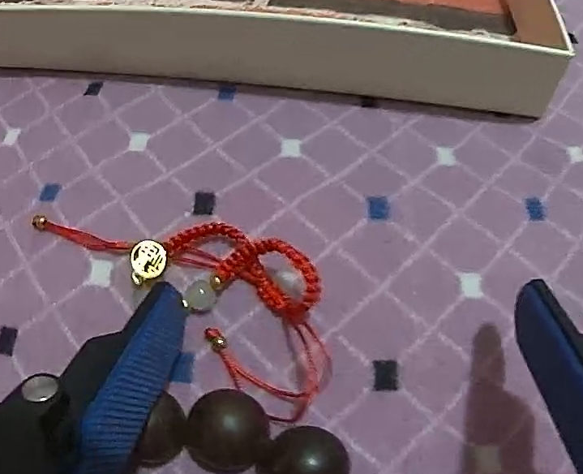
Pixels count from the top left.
i need the depth for the spot at pixel (x=463, y=110)
Answer: Around 175 mm
Which one's nearer, the spot at pixel (x=149, y=396) or the spot at pixel (x=409, y=78)?
Answer: The spot at pixel (x=149, y=396)
In this image, which is closer: the spot at pixel (x=439, y=398) or the spot at pixel (x=447, y=44)?
Answer: The spot at pixel (x=439, y=398)
Tell me the distance between the camera and the spot at pixel (x=317, y=309).
Answer: Around 135 mm
Tell me the distance between the camera and the spot at pixel (x=285, y=196).
Answer: Around 154 mm
